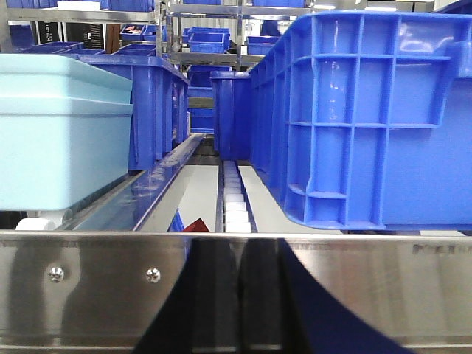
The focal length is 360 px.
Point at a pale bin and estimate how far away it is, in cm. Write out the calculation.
Location: (60, 133)
Opposite edges: (66, 57), (66, 208)
Size in pixels = 208 − 57 = 151 px
Real size ≈ 12.3 cm
Distance = focal length × real size ÷ size in pixels = 360 × 12.3 ÷ 151 = 29.3 cm
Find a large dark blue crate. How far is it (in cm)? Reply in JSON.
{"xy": [369, 119], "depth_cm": 28.0}
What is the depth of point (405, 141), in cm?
28.7
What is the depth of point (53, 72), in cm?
29.1
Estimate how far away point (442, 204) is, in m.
0.305
